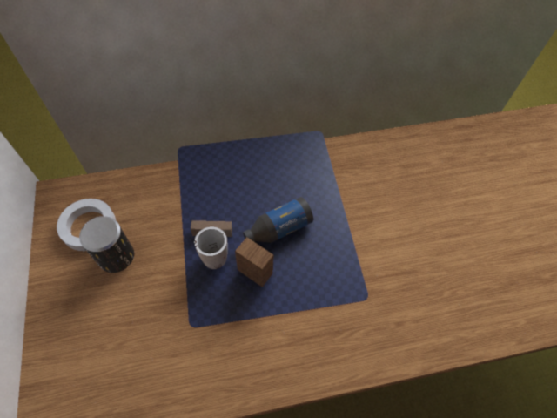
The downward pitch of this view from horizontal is 60 degrees.
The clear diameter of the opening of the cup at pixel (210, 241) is 5.3cm.
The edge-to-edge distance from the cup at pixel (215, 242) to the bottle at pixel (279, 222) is 4.2cm.
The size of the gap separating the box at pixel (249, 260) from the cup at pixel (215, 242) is 2.3cm.
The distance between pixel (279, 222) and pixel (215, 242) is 13.8cm.
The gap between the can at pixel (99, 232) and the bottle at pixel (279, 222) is 22.7cm.
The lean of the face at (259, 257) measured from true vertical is 90 degrees.
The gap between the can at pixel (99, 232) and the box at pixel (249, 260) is 21.5cm.
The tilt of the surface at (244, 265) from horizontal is 90 degrees.
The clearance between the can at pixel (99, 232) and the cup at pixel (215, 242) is 13.6cm.
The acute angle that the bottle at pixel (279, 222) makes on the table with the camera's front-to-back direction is 58 degrees.
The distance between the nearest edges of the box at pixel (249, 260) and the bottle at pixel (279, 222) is 1.5cm.
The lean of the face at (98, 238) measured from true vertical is 90 degrees.
